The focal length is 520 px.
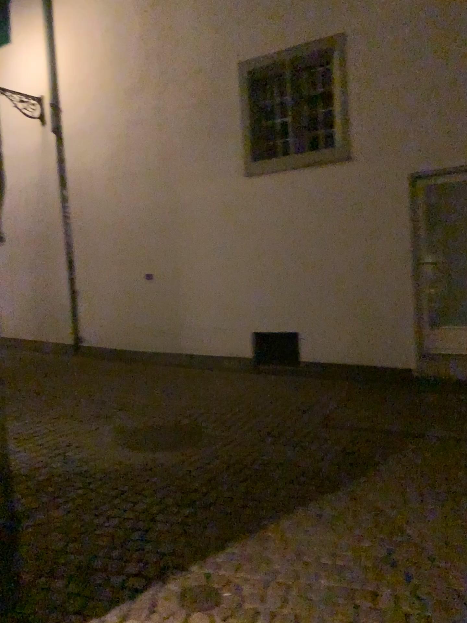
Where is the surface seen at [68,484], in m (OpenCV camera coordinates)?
(-1.09, 1.19, 3.43)

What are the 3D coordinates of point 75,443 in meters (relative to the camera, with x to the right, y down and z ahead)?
(-1.27, 1.12, 4.18)

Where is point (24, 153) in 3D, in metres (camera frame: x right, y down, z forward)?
(-1.10, -0.80, 2.73)

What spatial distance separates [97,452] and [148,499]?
3.05 feet

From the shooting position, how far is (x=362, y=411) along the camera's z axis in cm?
470

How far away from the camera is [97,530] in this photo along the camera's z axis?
2848mm

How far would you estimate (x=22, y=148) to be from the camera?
8.90 ft

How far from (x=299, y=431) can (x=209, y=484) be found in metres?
1.23

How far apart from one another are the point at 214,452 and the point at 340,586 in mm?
1800

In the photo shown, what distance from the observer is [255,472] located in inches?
142

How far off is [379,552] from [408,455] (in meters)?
1.30

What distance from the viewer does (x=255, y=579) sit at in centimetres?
239

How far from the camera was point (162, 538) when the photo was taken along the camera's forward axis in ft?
9.09

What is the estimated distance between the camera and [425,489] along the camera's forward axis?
128 inches

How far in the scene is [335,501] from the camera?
10.3ft

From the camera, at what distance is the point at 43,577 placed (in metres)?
2.44
